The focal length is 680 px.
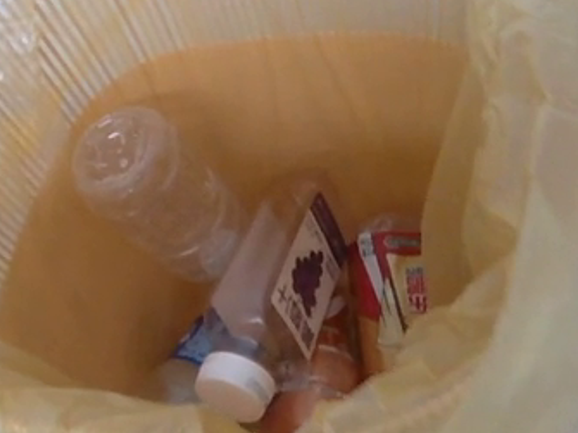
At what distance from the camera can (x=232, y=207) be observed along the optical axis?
426 millimetres

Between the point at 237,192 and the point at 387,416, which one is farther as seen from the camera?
the point at 237,192

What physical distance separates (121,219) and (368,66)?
14.9 cm

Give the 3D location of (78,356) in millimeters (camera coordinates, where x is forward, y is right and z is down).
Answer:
(356, -115, 76)

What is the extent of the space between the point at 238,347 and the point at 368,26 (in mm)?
172

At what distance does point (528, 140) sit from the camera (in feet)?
0.506

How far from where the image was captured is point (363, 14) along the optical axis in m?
0.331

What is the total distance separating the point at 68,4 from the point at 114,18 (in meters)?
0.026

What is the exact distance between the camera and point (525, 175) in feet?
0.489

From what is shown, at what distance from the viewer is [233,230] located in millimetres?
416

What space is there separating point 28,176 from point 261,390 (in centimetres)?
16.0

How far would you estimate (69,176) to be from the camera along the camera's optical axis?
35.5 cm

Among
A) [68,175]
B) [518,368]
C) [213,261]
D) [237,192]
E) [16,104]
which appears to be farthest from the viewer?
[237,192]

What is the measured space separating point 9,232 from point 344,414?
0.228m

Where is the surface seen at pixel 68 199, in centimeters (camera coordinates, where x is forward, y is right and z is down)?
(35.5, -11.9, -1.0)

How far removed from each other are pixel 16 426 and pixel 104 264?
24.3 centimetres

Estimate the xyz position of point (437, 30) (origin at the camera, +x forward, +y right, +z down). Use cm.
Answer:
(32.2, 6.5, -8.3)

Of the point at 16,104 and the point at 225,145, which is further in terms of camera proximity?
the point at 225,145

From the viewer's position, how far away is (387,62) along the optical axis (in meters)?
0.349

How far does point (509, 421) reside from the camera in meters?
0.138

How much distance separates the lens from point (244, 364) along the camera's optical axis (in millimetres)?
346

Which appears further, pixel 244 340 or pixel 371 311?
pixel 371 311

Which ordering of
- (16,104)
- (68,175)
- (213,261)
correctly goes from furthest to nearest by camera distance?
(213,261), (68,175), (16,104)
